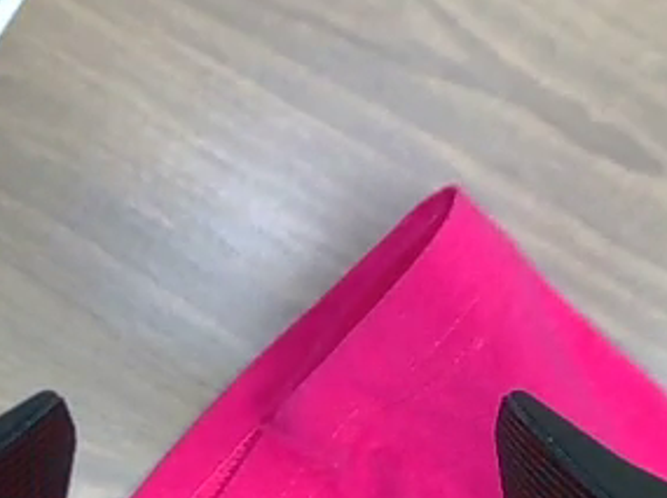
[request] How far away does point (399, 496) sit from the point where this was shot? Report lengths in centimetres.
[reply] I'd estimate 25 centimetres.
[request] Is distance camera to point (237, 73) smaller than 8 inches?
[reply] nope
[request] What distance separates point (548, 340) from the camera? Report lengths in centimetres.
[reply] 25 centimetres from the camera.
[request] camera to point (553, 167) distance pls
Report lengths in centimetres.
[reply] It's about 26 centimetres away.
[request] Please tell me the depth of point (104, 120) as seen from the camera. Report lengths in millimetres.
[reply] Looks like 259 millimetres.
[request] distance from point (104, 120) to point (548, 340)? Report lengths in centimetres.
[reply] Close to 14 centimetres.
